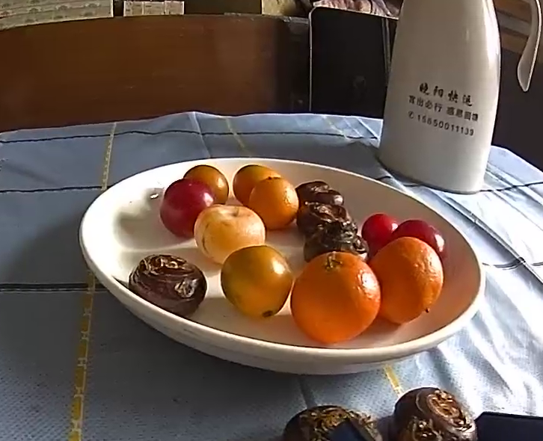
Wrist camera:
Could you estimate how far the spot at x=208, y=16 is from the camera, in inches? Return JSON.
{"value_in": 44.2}
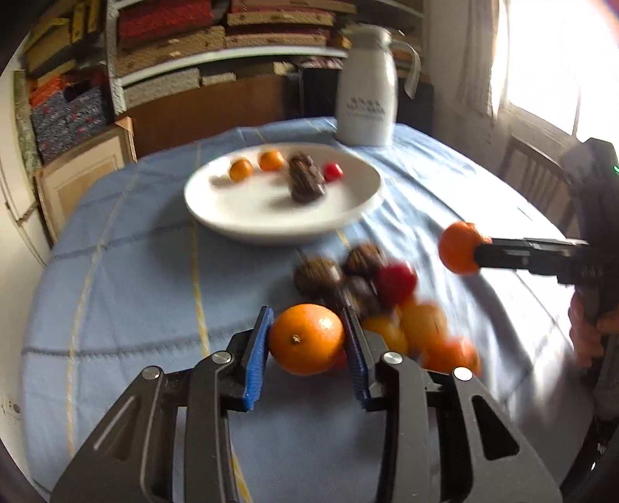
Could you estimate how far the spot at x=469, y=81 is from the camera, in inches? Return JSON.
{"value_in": 35.0}
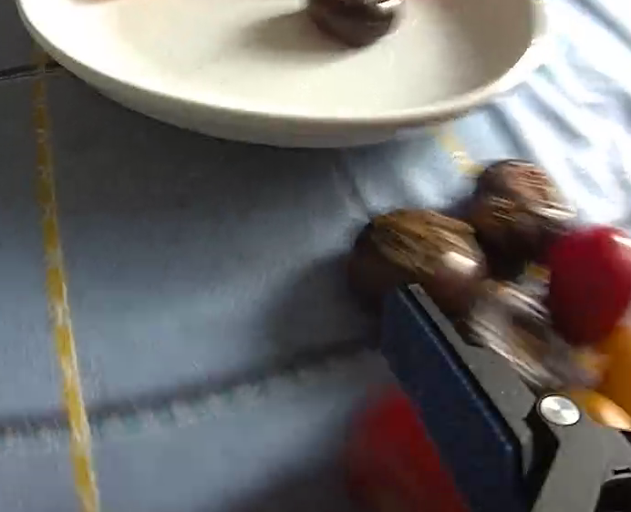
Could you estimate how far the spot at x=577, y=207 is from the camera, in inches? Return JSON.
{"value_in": 8.4}
